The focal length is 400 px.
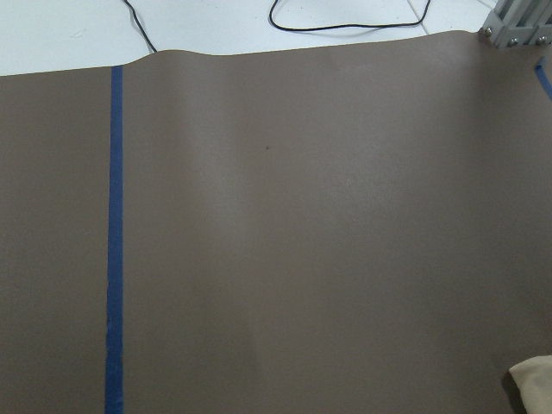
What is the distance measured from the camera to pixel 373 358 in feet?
0.82

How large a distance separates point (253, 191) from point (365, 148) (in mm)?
102

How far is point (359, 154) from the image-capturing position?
33.1 centimetres

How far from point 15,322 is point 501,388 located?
11.99 inches

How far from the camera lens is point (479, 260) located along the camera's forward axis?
11.28 inches

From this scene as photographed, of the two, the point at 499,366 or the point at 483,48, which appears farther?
the point at 483,48

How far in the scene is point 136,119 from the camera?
33.9 centimetres

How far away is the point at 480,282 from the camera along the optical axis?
0.914ft

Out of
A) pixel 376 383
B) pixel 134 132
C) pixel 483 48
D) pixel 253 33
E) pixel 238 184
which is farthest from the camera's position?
pixel 253 33

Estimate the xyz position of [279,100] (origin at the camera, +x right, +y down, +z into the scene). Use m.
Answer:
(0.002, -0.097, 0.358)

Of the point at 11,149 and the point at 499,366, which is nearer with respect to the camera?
the point at 499,366

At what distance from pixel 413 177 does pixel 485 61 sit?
0.17 meters

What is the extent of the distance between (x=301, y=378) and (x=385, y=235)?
0.12 m

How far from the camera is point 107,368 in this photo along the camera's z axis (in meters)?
0.24

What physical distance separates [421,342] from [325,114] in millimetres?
200

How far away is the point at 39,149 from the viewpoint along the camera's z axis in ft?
1.05

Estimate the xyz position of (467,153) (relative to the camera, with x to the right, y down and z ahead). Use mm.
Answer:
(160, -46, 336)

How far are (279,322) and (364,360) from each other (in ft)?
0.19

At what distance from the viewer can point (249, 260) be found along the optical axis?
0.28 metres

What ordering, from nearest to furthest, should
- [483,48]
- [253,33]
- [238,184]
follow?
[238,184] < [483,48] < [253,33]

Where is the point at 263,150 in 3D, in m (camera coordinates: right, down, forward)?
(-0.011, -0.048, 0.329)

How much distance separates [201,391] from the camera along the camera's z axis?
0.777ft

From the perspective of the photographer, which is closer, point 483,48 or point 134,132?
point 134,132
